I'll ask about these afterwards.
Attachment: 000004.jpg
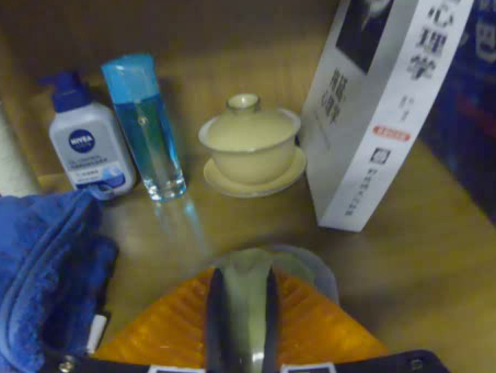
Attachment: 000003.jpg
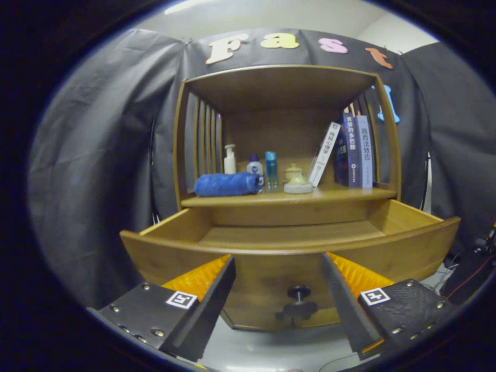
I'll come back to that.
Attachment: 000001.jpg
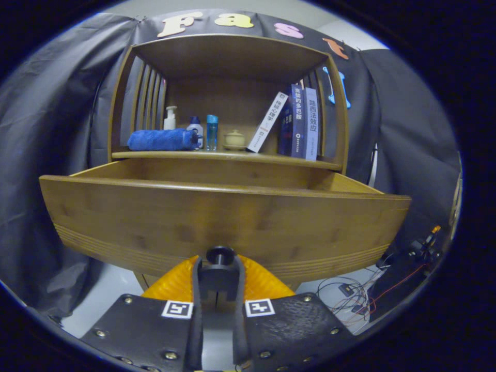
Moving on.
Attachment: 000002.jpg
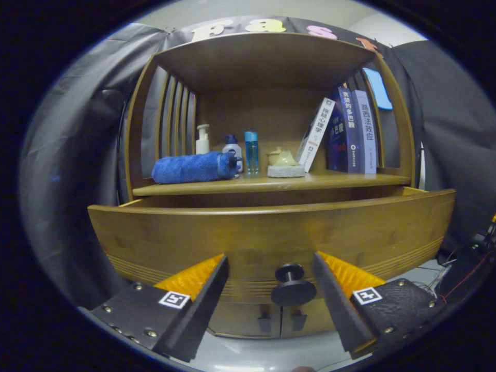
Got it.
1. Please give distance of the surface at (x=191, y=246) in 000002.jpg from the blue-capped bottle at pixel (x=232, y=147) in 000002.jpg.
~0.411 meters
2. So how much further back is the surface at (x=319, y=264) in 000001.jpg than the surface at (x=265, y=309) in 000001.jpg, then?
~0.113 meters
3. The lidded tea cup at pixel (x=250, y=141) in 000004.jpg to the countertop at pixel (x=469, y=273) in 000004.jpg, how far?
~0.184 meters
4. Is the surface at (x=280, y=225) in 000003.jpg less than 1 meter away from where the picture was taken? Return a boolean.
true
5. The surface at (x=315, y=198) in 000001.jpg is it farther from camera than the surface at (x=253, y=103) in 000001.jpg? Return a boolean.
false
